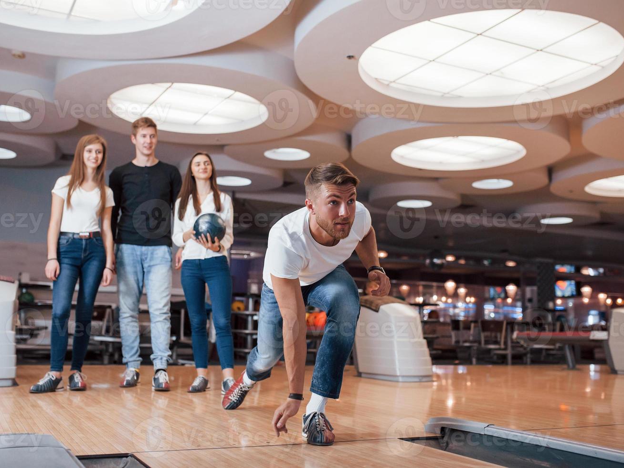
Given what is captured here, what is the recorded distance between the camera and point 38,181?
9.86 m

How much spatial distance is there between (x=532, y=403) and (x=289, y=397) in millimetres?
2143

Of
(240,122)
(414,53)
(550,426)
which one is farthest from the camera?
(240,122)

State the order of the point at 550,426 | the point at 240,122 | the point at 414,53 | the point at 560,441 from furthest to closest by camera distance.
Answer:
the point at 240,122, the point at 414,53, the point at 550,426, the point at 560,441

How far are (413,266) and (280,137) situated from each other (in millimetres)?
13588

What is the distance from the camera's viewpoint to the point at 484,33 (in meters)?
4.94

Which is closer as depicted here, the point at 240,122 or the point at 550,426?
the point at 550,426

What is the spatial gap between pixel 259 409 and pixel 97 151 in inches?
68.4

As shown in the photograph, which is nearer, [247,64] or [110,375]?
[110,375]

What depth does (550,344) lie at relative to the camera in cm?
885

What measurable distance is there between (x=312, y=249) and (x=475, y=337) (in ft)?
46.6

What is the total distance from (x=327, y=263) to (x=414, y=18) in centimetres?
299

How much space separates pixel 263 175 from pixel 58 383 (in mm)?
6682

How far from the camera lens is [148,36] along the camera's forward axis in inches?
197

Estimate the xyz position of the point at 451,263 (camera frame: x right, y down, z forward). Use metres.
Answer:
(4.37, 0.92, 18.70)

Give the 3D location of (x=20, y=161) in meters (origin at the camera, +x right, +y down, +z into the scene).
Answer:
(-4.42, -1.10, 9.06)

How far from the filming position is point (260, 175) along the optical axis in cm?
961

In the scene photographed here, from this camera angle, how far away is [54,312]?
323 cm

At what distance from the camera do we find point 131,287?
3505 mm

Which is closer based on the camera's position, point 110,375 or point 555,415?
point 555,415

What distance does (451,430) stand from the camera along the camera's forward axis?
2237mm

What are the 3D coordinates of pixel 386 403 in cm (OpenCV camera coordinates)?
(40, 91, 322)

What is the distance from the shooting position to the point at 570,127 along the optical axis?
26.0 ft
